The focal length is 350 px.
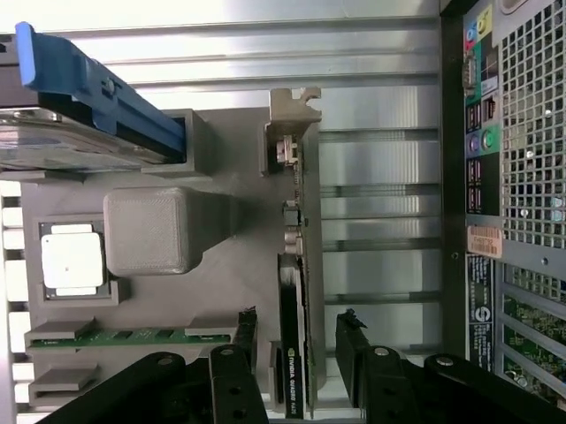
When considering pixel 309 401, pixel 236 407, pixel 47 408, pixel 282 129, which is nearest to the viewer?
pixel 236 407

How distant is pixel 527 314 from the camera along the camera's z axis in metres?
0.204

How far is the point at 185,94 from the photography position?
0.837 feet

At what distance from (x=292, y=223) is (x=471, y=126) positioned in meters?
0.141

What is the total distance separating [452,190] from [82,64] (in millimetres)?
221

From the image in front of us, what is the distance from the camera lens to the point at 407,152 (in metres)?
0.252

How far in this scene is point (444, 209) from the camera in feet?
0.776

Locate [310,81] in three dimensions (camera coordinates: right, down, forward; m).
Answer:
(0.021, -0.098, 0.252)

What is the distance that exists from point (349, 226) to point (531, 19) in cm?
15.4

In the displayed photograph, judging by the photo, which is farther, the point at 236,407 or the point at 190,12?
the point at 190,12

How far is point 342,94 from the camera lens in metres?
0.251

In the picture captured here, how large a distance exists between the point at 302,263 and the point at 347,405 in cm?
15.2

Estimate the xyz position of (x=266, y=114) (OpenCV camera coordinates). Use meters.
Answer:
(-0.011, -0.073, 0.249)

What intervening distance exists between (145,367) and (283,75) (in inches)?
8.55

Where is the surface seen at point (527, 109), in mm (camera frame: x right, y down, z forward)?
(123, -53, 172)

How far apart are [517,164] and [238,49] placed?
0.641 feet

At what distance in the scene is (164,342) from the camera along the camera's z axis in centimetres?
23.0

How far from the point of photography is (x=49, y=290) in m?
0.243

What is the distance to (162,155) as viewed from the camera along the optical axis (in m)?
0.194

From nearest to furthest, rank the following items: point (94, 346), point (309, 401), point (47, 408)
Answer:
1. point (309, 401)
2. point (94, 346)
3. point (47, 408)

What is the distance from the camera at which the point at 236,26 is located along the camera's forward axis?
0.824ft

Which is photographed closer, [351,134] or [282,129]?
[282,129]
